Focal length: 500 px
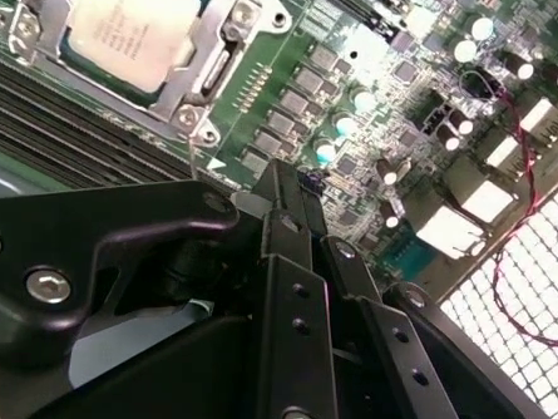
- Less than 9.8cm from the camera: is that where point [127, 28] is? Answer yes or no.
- No.
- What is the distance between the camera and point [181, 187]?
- About 10.8cm.
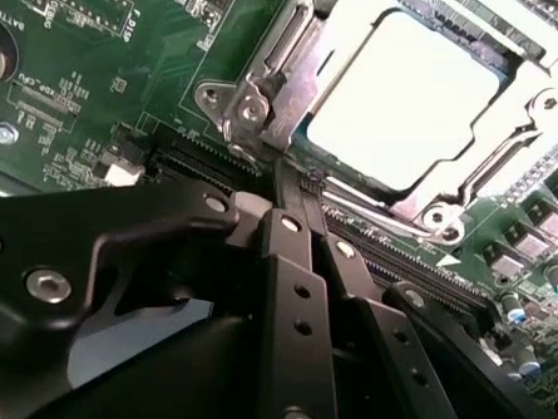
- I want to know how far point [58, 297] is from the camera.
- About 6.7cm.
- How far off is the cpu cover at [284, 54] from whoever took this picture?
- About 13.6cm.
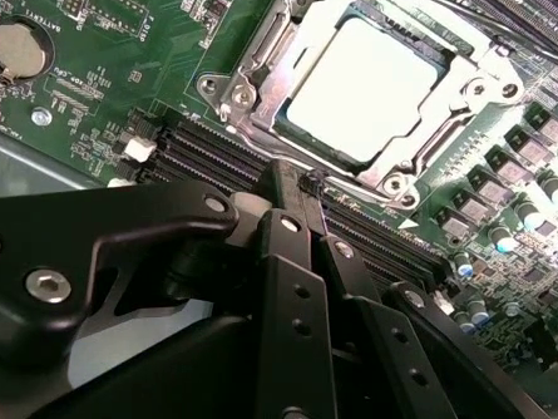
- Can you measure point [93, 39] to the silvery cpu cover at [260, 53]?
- About 6.1cm.
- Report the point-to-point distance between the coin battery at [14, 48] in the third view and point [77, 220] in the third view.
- About 12.3cm.
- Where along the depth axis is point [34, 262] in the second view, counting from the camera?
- About 7.1cm.
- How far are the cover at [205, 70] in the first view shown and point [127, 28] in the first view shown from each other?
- About 3.3cm.
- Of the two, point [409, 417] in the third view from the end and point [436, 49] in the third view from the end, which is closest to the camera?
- Point [409, 417] in the third view from the end.
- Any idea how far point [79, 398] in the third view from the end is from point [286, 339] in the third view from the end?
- About 3.2cm.
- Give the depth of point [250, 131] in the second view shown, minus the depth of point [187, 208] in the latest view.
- 4.8cm.
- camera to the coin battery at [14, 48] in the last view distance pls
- About 17.3cm.
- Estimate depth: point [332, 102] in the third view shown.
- About 18.0cm.
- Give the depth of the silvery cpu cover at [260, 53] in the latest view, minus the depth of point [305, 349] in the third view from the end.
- 9.5cm.
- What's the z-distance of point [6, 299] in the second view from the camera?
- About 6.3cm.
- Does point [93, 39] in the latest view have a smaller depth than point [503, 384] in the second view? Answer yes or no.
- No.
